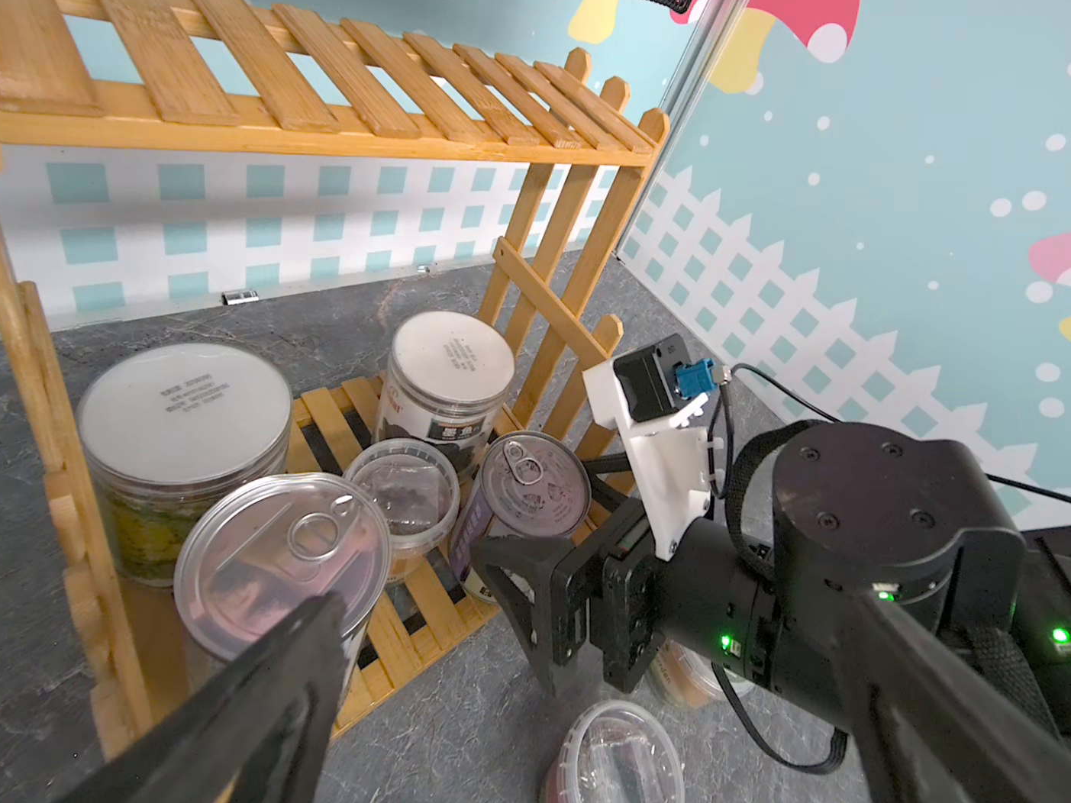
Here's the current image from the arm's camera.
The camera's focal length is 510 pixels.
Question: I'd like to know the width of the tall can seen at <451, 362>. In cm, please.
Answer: 7.6 cm

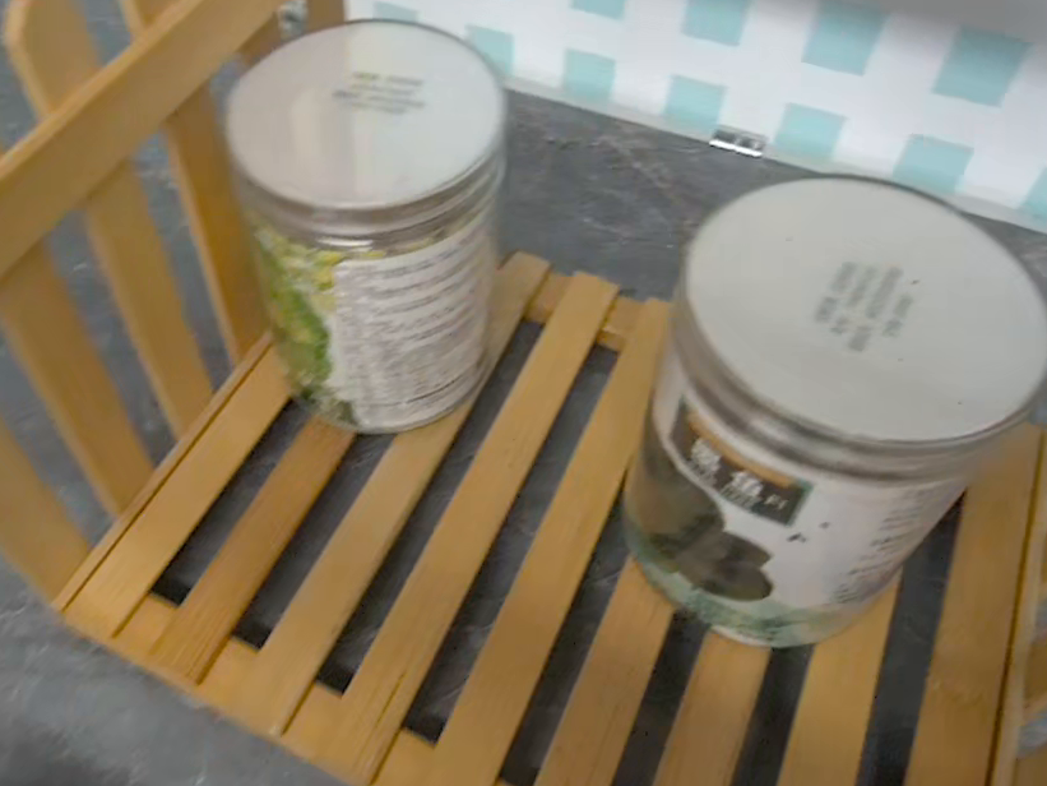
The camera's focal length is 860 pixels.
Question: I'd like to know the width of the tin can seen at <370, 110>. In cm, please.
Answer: 7.6 cm

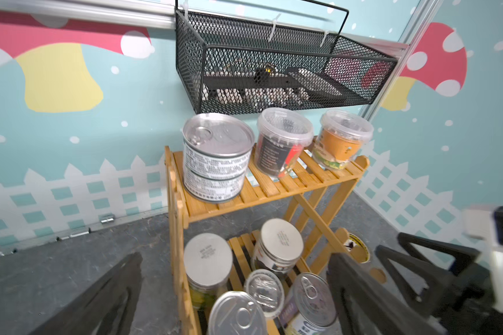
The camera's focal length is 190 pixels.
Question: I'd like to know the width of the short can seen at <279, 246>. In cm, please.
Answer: 8.2 cm

